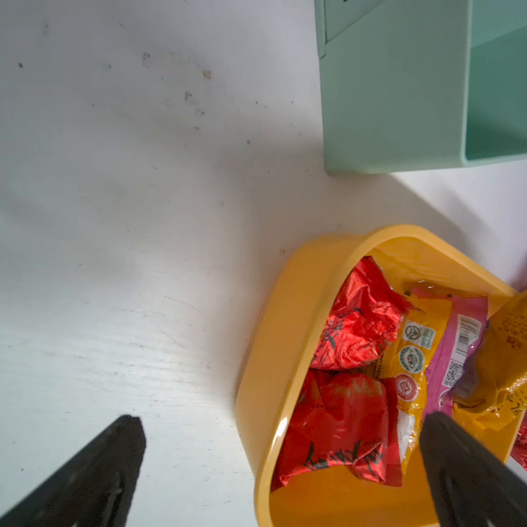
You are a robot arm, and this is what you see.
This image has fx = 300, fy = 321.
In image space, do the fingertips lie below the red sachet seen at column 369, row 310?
yes
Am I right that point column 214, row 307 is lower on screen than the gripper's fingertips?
no
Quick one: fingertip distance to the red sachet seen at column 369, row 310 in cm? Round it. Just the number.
8
